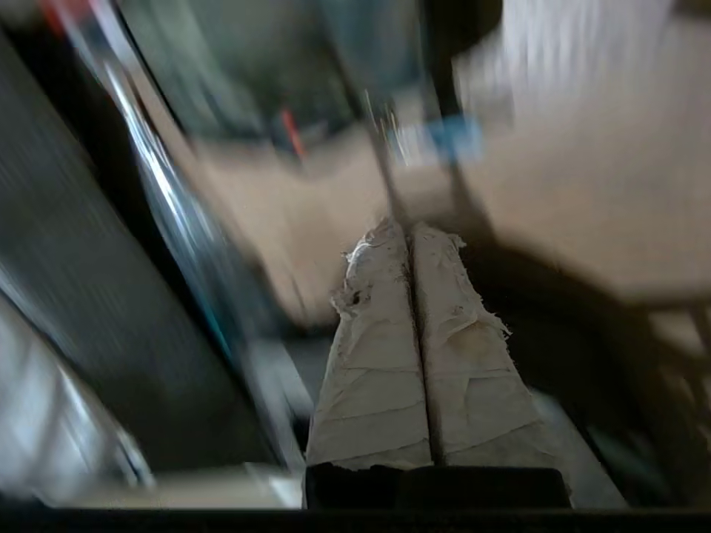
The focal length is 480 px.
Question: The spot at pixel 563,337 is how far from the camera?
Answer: 636 mm.

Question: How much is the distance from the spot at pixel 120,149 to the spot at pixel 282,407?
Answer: 530 mm.

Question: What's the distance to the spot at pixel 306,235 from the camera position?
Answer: 807 mm.

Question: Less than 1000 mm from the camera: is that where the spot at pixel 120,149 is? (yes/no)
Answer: Yes.

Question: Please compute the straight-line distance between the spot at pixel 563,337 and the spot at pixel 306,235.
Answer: 427 mm.

